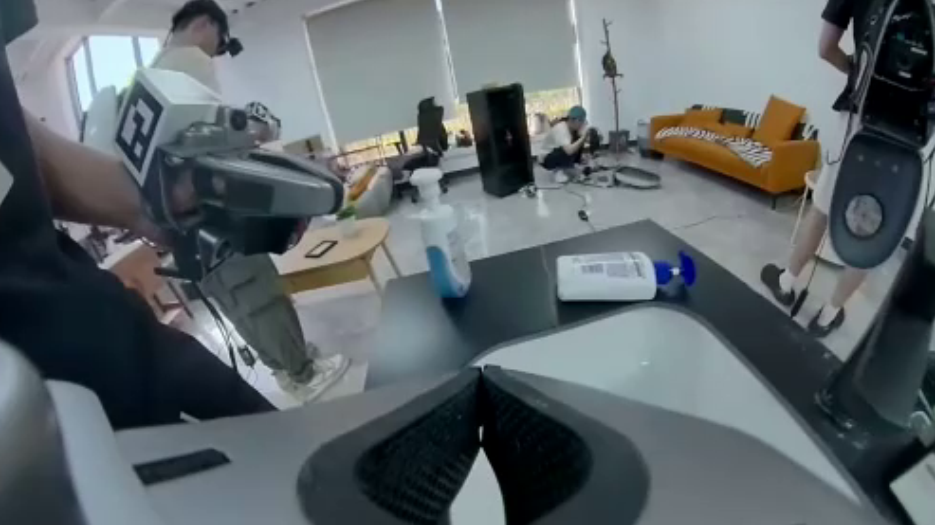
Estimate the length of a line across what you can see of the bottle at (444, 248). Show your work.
Real span ≈ 16.4 cm
Endpoints: (426, 169), (456, 296)
Span in the image = √((456 − 426)² + (296 − 169)²) = 130 px
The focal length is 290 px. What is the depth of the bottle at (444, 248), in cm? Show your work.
Distance from the camera = focal length × real span / span in the image = 290 × 16.4 / 130 = 36.6 cm
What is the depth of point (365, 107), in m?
3.422
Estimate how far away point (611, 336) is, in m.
0.311
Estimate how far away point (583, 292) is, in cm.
31.9
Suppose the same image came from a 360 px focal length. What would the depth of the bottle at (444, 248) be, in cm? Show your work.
Distance from the camera = focal length × real span / span in the image = 360 × 16.4 / 130 = 45.4 cm
